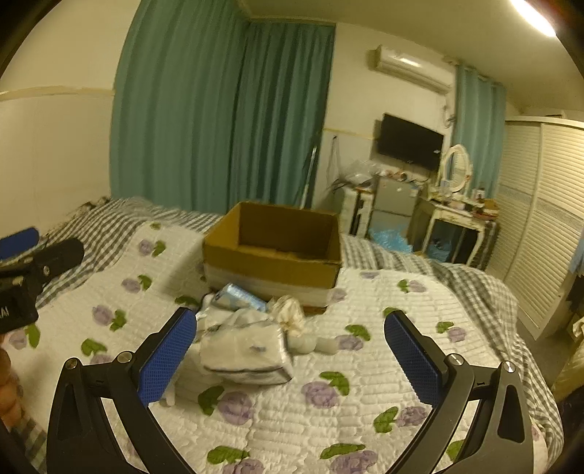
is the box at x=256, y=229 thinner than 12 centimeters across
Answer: No
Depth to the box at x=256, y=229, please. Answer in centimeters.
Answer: 49.1 centimeters
